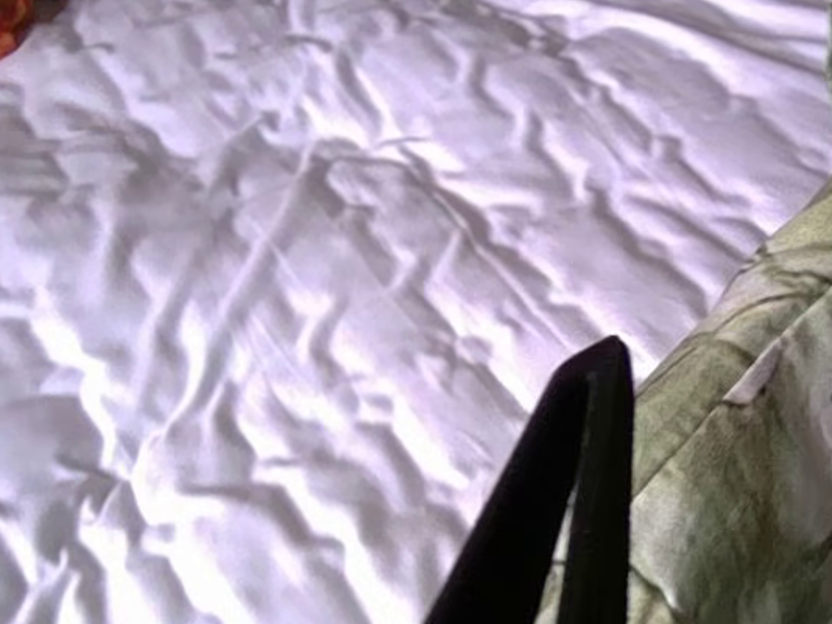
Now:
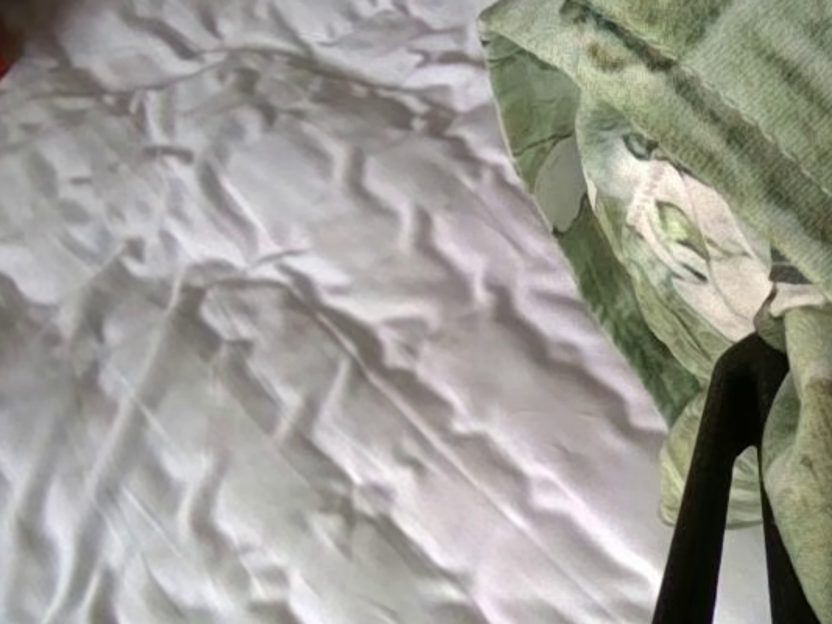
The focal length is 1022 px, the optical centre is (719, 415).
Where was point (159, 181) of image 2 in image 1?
[299, 64]
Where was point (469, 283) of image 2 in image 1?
[571, 182]
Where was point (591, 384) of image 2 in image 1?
[675, 276]
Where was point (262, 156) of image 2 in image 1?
[394, 53]
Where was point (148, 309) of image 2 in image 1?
[279, 172]
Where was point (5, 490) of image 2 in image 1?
[146, 304]
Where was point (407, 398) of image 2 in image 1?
[510, 270]
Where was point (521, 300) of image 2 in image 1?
[616, 202]
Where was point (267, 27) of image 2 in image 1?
out of view
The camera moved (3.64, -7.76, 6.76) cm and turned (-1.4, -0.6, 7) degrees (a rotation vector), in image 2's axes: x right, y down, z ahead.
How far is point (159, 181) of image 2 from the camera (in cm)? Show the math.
In image 1: (299, 64)
Lens distortion: small
Without the rotation = (299, 64) rotated by (1.4, 0.6, -7) degrees = (267, 91)
Shift in x = 267 - 159 = 108 px
Pixels from centre = 267 - 719 = -452 px
Depth = (focal length * move right - pixels from centre * move ahead) / shift = (1022 * 3.64 - (-452) * 6.76) / 108 = (3720.08 - (-3055.52)) / 108 = 6775.6 / 108 = 62.7 cm
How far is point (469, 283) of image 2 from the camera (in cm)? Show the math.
In image 1: (571, 182)
Lens distortion: small
Without the rotation = (571, 182) rotated by (1.4, 0.6, -7) degrees = (552, 175)
Shift in y = 175 - 283 = -108 px
Pixels from centre = 175 - 415 = -240 px
Depth = (focal length * move down - pixels from centre * move ahead) / shift = (1022 * (-7.76) - (-240) * 6.76) / (-108) = (-7930.72 - (-1622.4)) / (-108) = -6308.32 / (-108) = 58.4 cm
